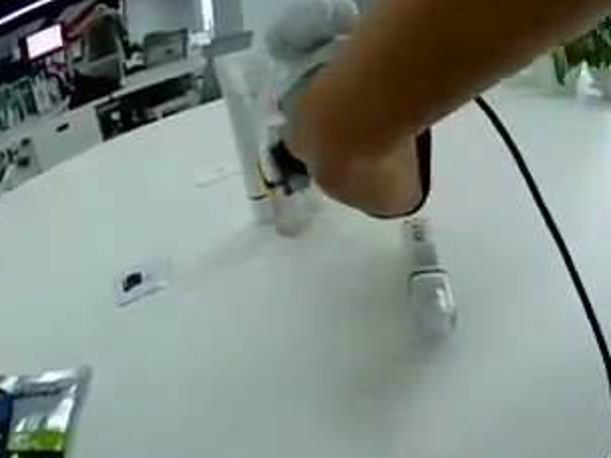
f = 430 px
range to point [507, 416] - 21 cm
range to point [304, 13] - 24 cm
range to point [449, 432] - 21 cm
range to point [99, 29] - 336 cm
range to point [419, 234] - 34 cm
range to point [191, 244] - 45 cm
